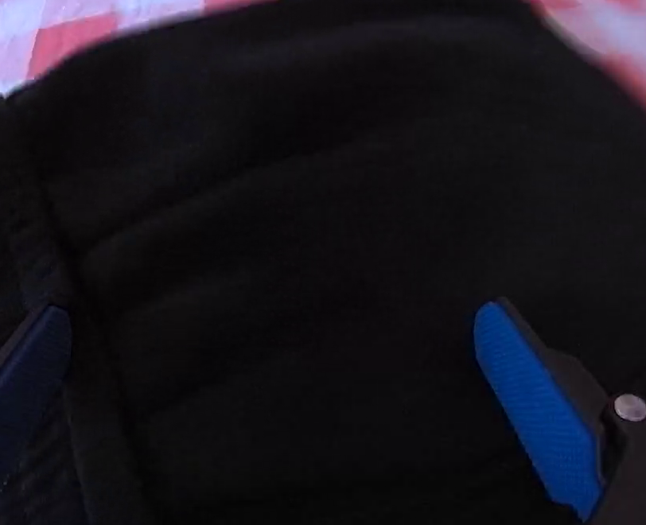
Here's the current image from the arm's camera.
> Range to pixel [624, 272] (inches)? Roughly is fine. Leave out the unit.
5
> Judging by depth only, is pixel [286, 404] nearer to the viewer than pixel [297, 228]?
yep
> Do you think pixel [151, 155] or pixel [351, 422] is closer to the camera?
pixel [351, 422]
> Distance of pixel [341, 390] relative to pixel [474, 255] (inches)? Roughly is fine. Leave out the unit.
2
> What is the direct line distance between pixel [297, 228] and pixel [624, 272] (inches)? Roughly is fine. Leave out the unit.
4
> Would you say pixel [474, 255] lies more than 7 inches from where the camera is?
nope
